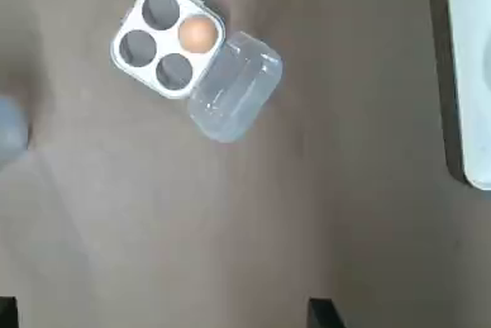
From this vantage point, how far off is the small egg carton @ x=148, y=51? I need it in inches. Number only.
21.5
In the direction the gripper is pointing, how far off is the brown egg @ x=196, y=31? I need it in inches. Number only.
14.5
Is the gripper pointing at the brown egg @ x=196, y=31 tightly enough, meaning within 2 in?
nope
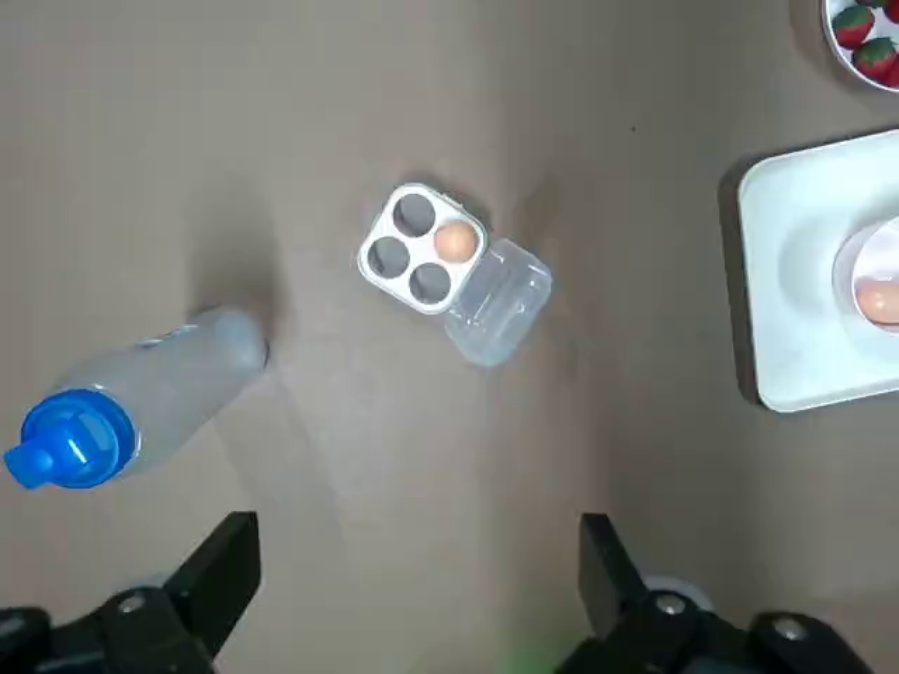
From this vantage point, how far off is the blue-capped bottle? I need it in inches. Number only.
13.5
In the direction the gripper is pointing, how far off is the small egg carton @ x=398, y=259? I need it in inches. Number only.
15.6
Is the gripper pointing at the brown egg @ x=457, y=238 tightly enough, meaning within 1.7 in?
nope
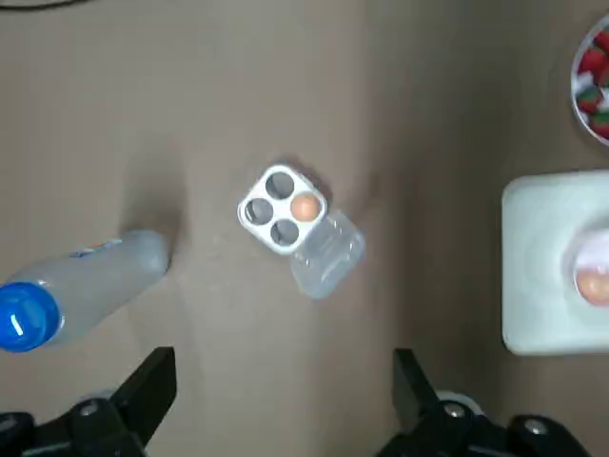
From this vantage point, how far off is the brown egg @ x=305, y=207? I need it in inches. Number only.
19.4
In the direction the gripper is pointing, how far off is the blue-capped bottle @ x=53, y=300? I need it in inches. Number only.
6.8
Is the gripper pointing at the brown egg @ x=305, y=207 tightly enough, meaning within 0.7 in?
nope
